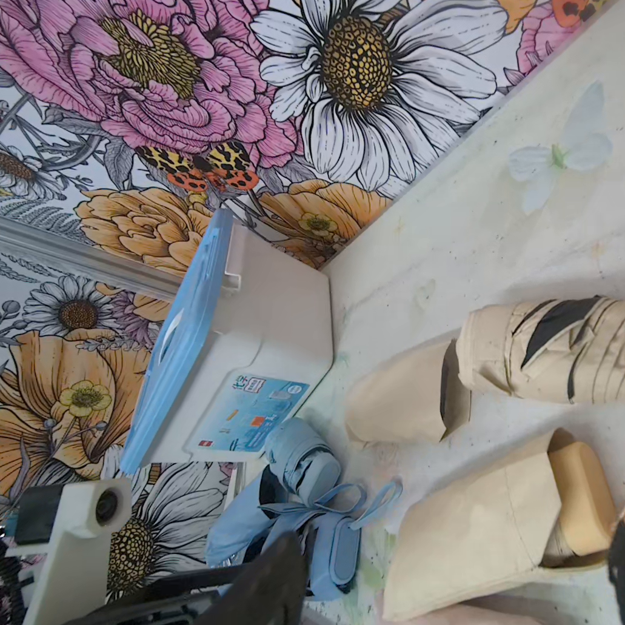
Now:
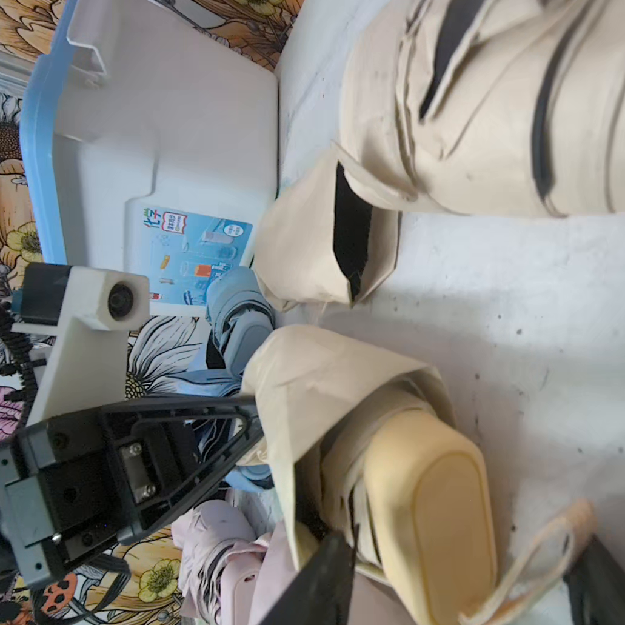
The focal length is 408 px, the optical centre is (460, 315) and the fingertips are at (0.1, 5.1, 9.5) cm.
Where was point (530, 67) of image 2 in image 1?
[565, 361]
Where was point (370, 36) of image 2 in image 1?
[480, 321]
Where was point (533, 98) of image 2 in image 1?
[567, 371]
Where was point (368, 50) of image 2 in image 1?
[480, 329]
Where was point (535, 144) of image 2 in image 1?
[568, 383]
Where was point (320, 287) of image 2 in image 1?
[421, 432]
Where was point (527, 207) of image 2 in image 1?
[562, 400]
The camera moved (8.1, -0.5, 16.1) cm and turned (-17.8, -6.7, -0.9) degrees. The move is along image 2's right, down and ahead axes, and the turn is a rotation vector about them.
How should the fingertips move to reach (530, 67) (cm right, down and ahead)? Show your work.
Match in image 1: (565, 361)
Lens distortion: small, but non-square pixels can throw off triangulation
Depth ≈ 7.9 cm
Right of the camera ≈ 1.4 cm
Down from the camera ≈ -4.5 cm
Offset = (right, down, depth) − fingertips = (1.4, -4.5, 7.9) − (0.1, 5.1, 9.5) = (1.3, -9.6, -1.6) cm
Between the fingers? no
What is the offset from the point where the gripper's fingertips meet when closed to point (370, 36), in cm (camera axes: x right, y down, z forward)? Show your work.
Match in image 1: (480, 321)
Lens distortion: small
Corrected for the turn = (480, 321) rotated by (17.8, 6.7, 0.9) degrees = (532, 190)
Shift in x = 532 − 370 = 162 px
Pixels from centre = 532 − 460 = 72 px
Depth = (focal length × move right − pixels from centre × move ahead) / shift = (408 × 8.1 − 72 × 16.1) / 162 = (3304.8 − 1159.2) / 162 = 2145.6 / 162 = 13.2 cm
Right of the camera ≈ -2.9 cm
Down from the camera ≈ -8.4 cm
Offset = (right, down, depth) − fingertips = (-2.9, -8.4, 13.2) − (0.1, 5.1, 9.5) = (-3.0, -13.5, 3.7) cm
Between the fingers? no
